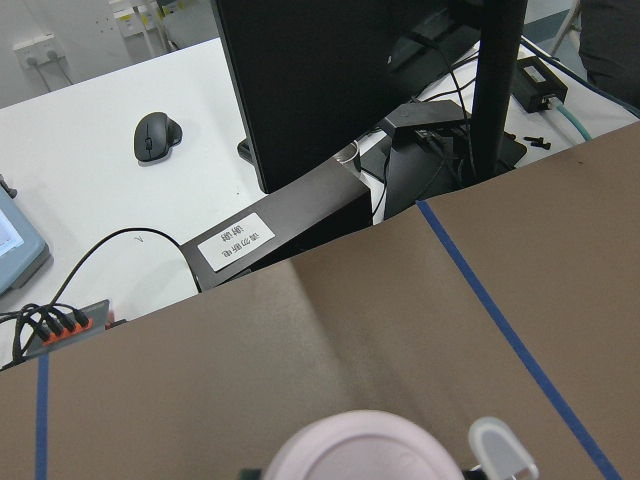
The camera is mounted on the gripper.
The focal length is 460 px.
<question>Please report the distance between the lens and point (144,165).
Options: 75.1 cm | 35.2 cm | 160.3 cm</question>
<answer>75.1 cm</answer>
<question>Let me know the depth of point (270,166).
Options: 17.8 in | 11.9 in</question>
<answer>17.8 in</answer>
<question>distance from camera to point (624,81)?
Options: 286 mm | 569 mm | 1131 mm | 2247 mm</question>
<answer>1131 mm</answer>
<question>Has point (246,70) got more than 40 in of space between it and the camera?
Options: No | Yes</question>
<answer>No</answer>
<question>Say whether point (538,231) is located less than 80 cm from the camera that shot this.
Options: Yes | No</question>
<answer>Yes</answer>
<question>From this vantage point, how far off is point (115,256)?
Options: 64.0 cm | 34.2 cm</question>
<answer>64.0 cm</answer>
